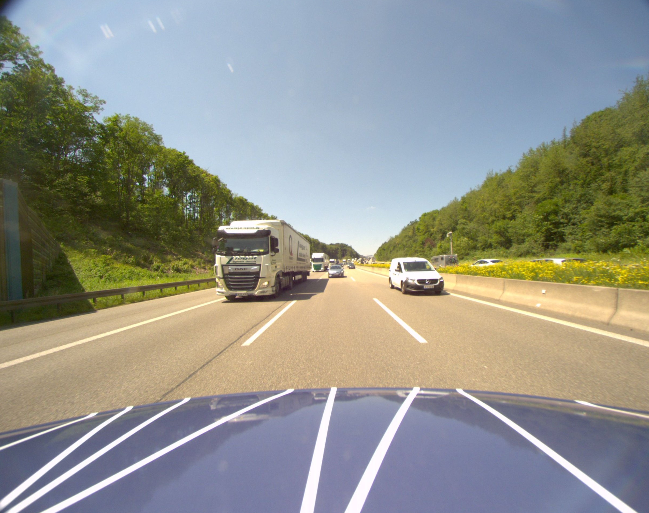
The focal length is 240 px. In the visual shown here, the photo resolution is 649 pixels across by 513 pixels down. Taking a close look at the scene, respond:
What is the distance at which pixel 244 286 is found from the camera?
1061 cm

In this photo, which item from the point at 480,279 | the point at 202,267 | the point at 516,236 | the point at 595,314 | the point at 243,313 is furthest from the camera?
the point at 516,236

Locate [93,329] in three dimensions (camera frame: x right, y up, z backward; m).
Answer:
(-6.73, -2.15, -7.35)

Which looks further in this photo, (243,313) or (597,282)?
(243,313)

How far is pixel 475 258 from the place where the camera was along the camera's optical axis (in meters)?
54.6

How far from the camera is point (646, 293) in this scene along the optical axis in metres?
4.92

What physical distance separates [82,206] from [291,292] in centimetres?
3963

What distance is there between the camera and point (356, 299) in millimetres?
11166

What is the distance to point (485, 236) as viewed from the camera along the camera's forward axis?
56113 millimetres

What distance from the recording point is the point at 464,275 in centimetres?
1177

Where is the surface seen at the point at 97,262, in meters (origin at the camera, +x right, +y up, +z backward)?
(-20.88, -0.64, -23.43)

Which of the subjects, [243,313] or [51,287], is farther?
[51,287]

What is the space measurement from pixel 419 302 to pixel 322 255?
41465 mm

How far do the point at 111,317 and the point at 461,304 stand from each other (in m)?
13.0

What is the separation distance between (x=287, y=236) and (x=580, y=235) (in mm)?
40801

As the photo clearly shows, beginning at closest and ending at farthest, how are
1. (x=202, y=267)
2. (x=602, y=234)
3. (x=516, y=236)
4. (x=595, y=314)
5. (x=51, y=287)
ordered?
(x=595, y=314), (x=51, y=287), (x=602, y=234), (x=202, y=267), (x=516, y=236)

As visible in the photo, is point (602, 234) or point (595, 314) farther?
point (602, 234)

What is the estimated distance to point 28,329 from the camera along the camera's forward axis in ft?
25.1

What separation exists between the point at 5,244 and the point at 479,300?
57.9ft

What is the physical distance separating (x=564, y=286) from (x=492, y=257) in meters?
51.9

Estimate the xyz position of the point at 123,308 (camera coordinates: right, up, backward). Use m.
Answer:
(-8.82, -2.33, -11.07)

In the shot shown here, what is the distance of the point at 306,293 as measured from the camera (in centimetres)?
1398

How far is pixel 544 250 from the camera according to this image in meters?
38.3
